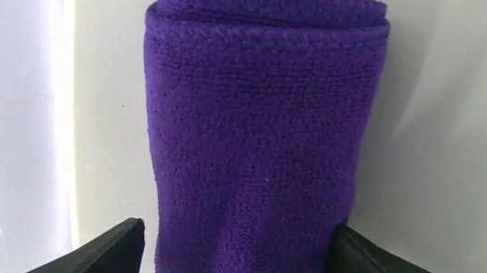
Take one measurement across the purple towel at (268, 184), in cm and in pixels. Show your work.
Physical size ~ 5.9 cm
Endpoints: (154, 171), (353, 195)
Size in the image = sqrt((353 - 154)**2 + (195 - 171)**2) = 200 px
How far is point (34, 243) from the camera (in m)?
0.165
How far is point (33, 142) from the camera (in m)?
0.141
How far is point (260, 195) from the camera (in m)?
0.106
